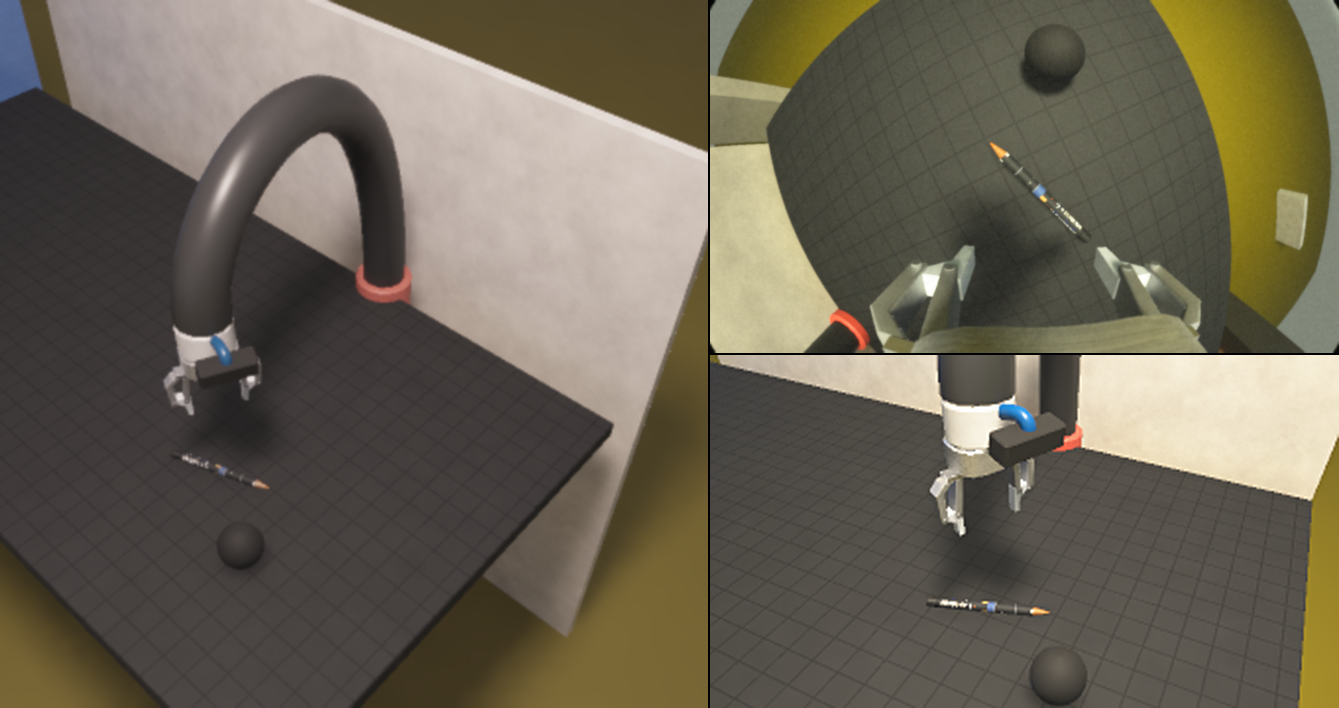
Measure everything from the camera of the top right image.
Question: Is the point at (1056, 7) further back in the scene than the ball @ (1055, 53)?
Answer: yes

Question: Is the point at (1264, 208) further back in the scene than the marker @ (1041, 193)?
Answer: yes

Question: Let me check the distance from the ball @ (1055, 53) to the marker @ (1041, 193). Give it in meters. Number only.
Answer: 0.129

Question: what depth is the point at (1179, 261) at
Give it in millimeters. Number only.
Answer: 240

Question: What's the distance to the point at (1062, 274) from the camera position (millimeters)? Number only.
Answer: 239

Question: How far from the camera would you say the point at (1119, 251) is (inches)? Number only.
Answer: 9.3

